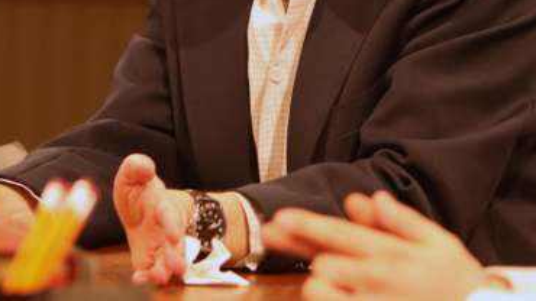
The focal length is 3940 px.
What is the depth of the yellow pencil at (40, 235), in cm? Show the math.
Opposite edges: (62, 184), (9, 292)
True span across the line of sight ≈ 9.9 cm
Span in the image = √((62 − 9)² + (292 − 184)²) = 120 px
Depth = focal length × true span ÷ span in the image = 3940 × 9.9 ÷ 120 = 325.1 cm
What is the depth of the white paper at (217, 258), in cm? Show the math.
Opposite edges: (182, 281), (249, 281)
True span across the line of sight ≈ 7.2 cm
Span in the image = 249 − 182 = 67 px
Depth = focal length × true span ÷ span in the image = 3940 × 7.2 ÷ 67 = 423.4 cm
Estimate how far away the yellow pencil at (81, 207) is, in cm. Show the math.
Opposite edges: (91, 184), (50, 275)
True span across the line of sight ≈ 8.2 cm
Span in the image = √((91 − 50)² + (275 − 184)²) = 100 px
Depth = focal length × true span ÷ span in the image = 3940 × 8.2 ÷ 100 = 323.1 cm
